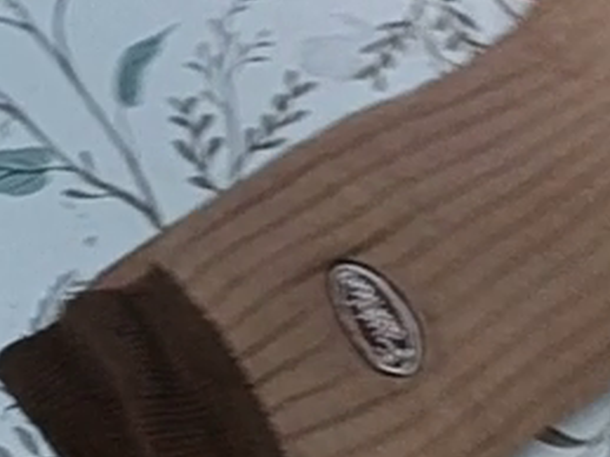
Q: In the real world, how long is the oval brown badge (cm)? Round it. Say it as you would aloud.
A: three centimetres
Q: Compared to 3 centimetres, is the oval brown badge wider? Yes or no?
A: no
Q: The oval brown badge — depth (cm)? Round it. Say it as you would aloud.
A: sixteen centimetres
Q: Work out how far the tan-brown ribbed knit socks is from the camera's viewpoint. In cm, please. Round it. Say it as you would aloud.
A: sixteen centimetres
